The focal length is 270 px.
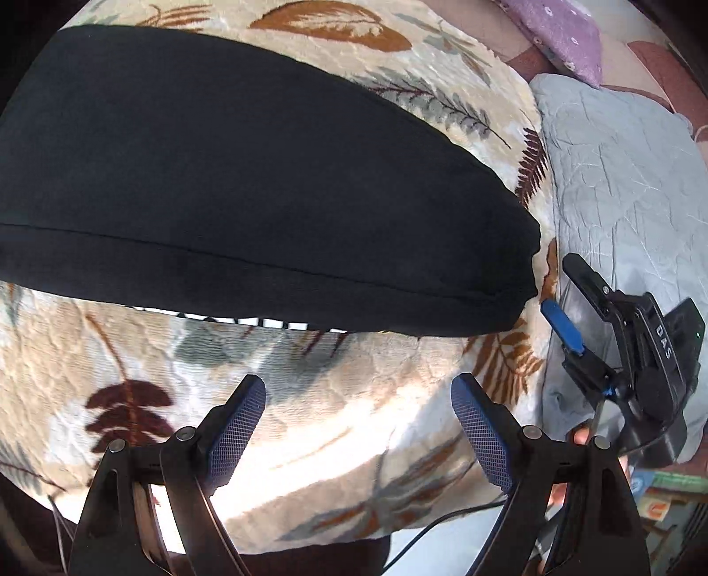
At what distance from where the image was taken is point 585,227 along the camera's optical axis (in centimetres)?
24.6

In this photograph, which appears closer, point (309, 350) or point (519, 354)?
point (309, 350)

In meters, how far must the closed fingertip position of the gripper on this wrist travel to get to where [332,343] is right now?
0.03

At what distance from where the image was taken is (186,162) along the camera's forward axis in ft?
0.38

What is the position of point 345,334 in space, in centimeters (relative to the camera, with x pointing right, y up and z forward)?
(-0.6, -2.0, 16.3)

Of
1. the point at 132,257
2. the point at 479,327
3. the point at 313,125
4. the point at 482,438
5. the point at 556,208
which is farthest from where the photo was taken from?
the point at 556,208

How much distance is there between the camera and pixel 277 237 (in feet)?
0.46

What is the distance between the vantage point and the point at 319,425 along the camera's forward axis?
151 mm

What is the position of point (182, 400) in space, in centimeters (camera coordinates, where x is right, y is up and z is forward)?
(-9.5, -5.4, 12.1)

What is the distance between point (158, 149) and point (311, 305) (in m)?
0.14

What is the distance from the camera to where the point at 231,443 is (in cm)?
7.6

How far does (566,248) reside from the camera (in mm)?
278

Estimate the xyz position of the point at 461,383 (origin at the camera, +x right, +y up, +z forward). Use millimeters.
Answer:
(43, -34, 103)

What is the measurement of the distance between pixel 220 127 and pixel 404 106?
0.16 m

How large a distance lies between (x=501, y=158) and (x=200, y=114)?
29.7 cm

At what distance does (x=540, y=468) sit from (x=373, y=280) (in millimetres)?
131

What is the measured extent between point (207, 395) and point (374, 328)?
10.5cm

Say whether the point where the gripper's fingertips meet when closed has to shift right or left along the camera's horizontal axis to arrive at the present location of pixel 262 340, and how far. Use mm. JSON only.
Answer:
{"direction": "left", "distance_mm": 51}

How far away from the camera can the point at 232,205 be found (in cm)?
12.8

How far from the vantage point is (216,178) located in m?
0.12

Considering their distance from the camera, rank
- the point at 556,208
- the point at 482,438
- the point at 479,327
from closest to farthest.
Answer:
the point at 482,438, the point at 479,327, the point at 556,208

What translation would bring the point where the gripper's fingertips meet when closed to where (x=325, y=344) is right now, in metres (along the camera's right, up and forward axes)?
(-0.018, 0.009, 0.027)

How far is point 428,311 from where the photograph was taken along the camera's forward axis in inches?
6.95

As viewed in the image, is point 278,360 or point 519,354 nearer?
point 278,360

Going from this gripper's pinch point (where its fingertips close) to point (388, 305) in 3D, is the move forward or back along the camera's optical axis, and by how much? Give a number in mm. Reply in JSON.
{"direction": "forward", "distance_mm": 35}

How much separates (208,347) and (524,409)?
29.9cm
